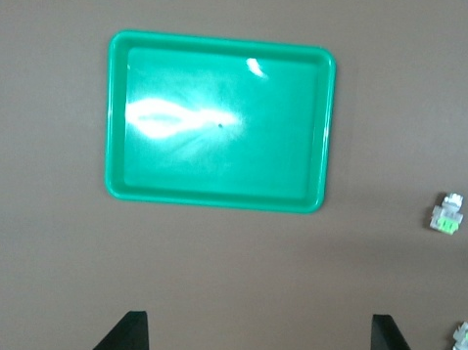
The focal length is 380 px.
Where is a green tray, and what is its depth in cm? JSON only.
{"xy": [220, 44], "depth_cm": 55.9}
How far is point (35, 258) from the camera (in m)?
0.61
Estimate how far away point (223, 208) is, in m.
0.61
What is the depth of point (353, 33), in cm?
58.7
